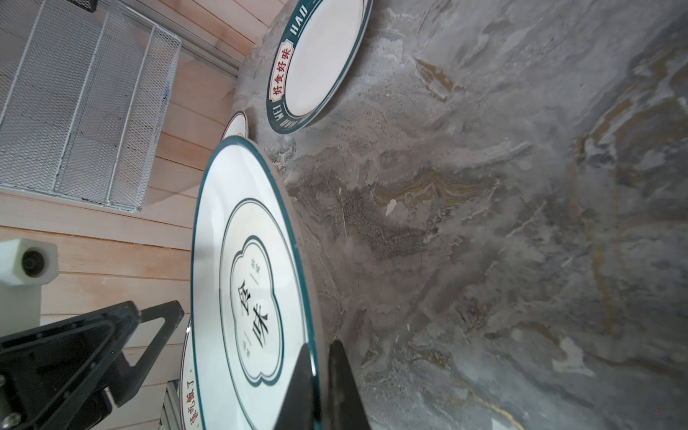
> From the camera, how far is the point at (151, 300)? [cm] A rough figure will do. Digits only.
53
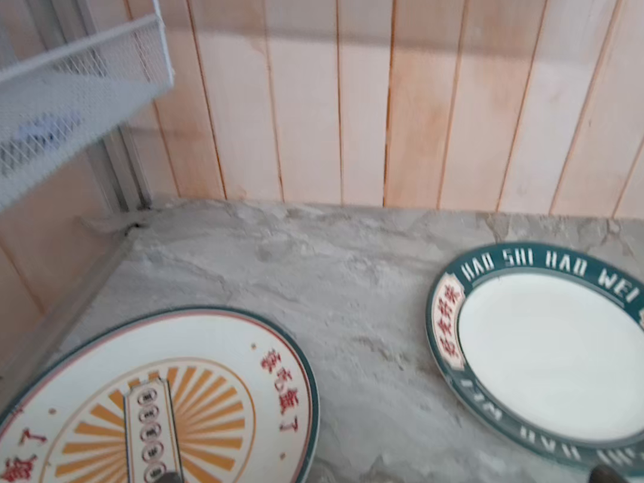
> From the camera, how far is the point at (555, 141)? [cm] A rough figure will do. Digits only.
41
